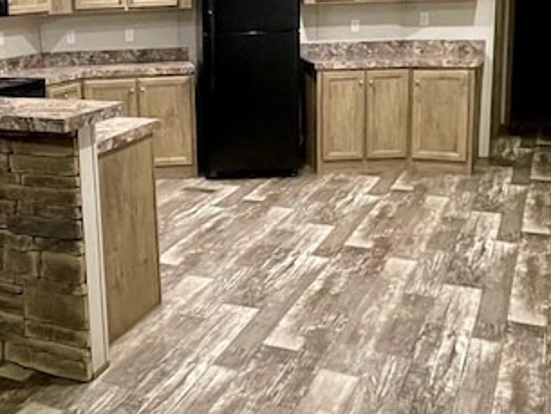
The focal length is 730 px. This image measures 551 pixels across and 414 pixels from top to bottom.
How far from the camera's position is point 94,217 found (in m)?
2.75

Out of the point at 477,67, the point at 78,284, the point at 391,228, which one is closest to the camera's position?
the point at 78,284

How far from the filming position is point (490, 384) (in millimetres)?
2935

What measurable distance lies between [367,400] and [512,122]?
18.6ft

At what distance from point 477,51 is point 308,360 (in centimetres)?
379

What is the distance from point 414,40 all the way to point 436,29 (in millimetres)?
188

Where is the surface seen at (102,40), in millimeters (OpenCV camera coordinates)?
(-1491, -1430, 6048)

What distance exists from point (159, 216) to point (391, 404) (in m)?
2.44

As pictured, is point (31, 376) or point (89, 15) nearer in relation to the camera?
point (31, 376)

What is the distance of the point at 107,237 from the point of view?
9.89ft

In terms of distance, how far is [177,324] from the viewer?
3.34m

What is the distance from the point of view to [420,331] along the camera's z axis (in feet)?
10.9

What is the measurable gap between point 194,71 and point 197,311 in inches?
105

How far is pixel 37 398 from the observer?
2.71 meters

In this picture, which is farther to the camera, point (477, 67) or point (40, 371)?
point (477, 67)

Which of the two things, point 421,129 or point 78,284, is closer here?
point 78,284

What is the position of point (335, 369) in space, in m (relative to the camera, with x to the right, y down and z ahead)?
(0.22, 0.62, 3.00)

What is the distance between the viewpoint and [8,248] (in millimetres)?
2805

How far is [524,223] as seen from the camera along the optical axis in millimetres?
4739

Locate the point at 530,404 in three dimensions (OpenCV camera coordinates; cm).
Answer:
(87, 67, 281)

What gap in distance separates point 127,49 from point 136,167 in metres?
3.22

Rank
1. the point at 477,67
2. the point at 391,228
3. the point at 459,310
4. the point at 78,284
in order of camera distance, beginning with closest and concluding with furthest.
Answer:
the point at 78,284 < the point at 459,310 < the point at 391,228 < the point at 477,67

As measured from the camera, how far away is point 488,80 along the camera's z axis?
20.3 feet
